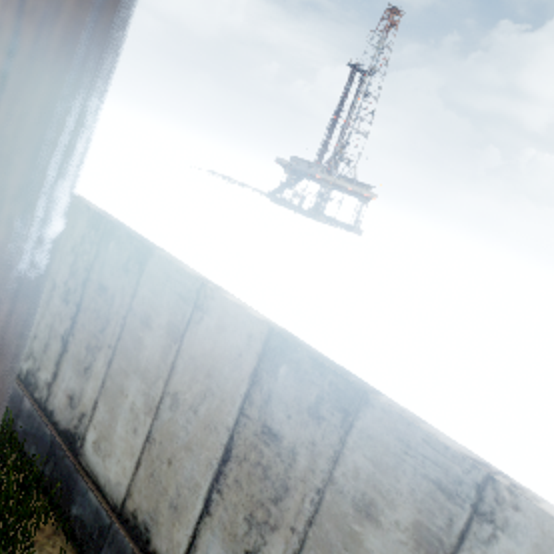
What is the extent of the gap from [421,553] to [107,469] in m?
4.38

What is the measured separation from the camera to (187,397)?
6.96 metres

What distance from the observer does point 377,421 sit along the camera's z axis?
521 centimetres

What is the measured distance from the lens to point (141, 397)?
7.57m

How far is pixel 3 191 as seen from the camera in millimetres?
267

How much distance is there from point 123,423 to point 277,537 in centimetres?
277

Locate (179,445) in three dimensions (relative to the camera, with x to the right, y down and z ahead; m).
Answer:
(-1.05, 1.80, 6.93)

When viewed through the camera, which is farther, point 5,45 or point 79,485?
point 79,485

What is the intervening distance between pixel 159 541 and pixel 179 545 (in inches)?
13.8

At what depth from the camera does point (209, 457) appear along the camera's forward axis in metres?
6.57

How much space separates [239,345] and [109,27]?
20.6ft

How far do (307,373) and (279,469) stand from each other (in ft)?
3.00

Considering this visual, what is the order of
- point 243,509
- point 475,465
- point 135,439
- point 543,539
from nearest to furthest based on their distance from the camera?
point 543,539
point 475,465
point 243,509
point 135,439

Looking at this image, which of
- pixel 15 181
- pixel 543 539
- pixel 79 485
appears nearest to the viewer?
pixel 15 181

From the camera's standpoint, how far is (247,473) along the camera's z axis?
615cm

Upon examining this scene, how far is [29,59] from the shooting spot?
0.25m

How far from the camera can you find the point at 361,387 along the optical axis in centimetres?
539

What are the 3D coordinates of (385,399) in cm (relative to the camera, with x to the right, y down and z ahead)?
(89, 100, 532)

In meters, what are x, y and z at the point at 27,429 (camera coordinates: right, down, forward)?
(-3.65, 2.21, 9.40)

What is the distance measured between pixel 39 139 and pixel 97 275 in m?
8.79

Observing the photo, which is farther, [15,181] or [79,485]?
[79,485]

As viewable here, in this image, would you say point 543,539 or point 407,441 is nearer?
point 543,539

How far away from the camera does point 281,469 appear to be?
19.2 ft
